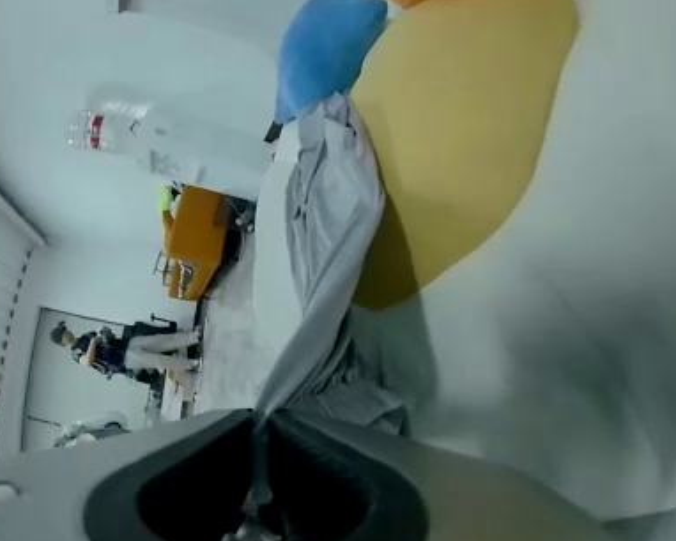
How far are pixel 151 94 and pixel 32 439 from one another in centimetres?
479.0

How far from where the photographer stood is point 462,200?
18.8 centimetres

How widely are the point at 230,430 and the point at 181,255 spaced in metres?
1.82

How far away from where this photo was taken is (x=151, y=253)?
314.2 cm

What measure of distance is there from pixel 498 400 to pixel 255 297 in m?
0.49

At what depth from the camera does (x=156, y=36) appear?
81.3 cm

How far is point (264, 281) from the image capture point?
52.2 cm

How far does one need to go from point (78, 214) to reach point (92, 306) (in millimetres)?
1431

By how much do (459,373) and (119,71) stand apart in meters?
1.76

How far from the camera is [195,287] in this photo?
7.741 feet

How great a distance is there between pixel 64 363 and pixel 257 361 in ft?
11.85

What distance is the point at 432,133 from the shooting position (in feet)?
0.69

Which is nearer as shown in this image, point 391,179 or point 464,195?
point 464,195

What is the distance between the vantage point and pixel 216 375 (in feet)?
5.95

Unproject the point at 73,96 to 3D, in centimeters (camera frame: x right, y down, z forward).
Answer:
(-144.0, -107.0, 91.0)

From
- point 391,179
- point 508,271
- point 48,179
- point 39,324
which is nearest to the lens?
point 508,271

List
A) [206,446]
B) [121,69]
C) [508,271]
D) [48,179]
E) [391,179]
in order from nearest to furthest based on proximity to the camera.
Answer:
[206,446], [508,271], [391,179], [121,69], [48,179]

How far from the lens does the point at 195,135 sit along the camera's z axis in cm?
129.9

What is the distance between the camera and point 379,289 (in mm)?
244

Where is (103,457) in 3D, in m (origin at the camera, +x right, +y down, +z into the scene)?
(-0.062, 0.054, 0.047)

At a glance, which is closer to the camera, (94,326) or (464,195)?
(464,195)

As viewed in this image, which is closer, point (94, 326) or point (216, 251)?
point (216, 251)

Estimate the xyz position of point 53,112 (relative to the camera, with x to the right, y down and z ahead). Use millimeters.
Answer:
(-1679, -1056, 935)
